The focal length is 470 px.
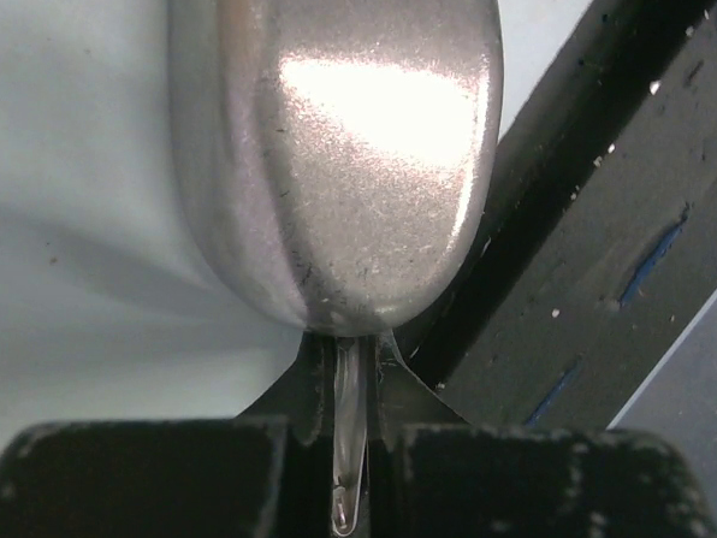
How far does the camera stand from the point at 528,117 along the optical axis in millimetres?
164

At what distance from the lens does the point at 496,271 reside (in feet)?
0.609

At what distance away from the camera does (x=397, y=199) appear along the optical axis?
9.9 cm

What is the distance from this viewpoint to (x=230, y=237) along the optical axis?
97 mm

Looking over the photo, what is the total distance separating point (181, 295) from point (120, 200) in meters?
0.031

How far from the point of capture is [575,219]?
0.179 m

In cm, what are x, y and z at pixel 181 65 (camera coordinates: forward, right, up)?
(9.6, -3.7, 4.2)

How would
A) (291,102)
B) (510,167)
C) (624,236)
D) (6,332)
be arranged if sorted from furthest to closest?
(624,236) > (510,167) > (6,332) > (291,102)

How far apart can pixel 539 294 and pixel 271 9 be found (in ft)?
0.492

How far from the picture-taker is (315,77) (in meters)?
0.087

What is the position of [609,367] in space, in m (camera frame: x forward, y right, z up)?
(0.225, 0.121, -0.048)

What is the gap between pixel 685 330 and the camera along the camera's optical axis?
0.239 metres

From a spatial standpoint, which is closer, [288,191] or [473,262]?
[288,191]

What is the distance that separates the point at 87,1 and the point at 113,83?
1.6 centimetres

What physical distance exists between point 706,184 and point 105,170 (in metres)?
0.224

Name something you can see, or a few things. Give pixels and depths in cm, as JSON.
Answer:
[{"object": "grey metal scoop", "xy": [332, 157], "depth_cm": 9.3}]

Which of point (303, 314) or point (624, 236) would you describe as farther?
point (624, 236)

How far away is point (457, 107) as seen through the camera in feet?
0.321
